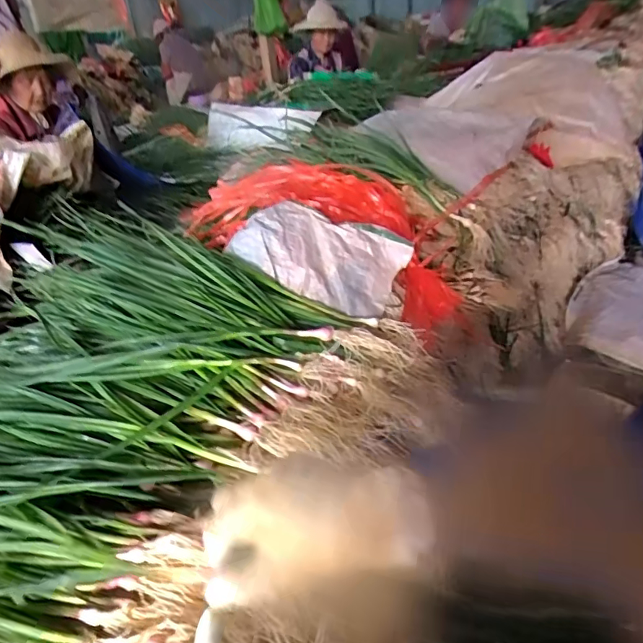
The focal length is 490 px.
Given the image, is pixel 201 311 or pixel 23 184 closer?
pixel 201 311

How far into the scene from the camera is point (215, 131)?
1.69 m

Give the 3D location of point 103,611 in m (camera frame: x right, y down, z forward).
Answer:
(-0.179, 0.238, 0.399)

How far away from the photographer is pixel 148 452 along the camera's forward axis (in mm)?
499

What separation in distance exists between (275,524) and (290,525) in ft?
0.04

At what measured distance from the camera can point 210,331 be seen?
581mm

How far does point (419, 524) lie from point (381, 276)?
1.373ft

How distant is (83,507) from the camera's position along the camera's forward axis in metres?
0.47

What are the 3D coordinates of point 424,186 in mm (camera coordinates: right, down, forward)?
(186, -245, 883)

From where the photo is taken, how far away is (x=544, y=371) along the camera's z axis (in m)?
1.37

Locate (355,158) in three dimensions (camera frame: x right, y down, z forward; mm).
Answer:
(64, -311, 927)

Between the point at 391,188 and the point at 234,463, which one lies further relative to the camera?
the point at 391,188

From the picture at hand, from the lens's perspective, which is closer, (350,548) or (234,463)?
(350,548)

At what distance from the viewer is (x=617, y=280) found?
162.9 centimetres

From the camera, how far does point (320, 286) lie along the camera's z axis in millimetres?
666

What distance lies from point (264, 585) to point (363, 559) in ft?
0.22

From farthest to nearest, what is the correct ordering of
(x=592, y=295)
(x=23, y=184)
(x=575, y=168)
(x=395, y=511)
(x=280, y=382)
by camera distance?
(x=592, y=295)
(x=575, y=168)
(x=23, y=184)
(x=280, y=382)
(x=395, y=511)

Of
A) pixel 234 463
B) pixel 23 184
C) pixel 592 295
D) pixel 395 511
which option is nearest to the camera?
pixel 395 511

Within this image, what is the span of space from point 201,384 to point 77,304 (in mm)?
251

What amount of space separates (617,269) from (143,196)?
153.8 centimetres

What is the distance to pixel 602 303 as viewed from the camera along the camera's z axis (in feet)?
4.99

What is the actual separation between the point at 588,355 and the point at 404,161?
76.7 cm

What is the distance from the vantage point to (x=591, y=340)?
4.455 feet
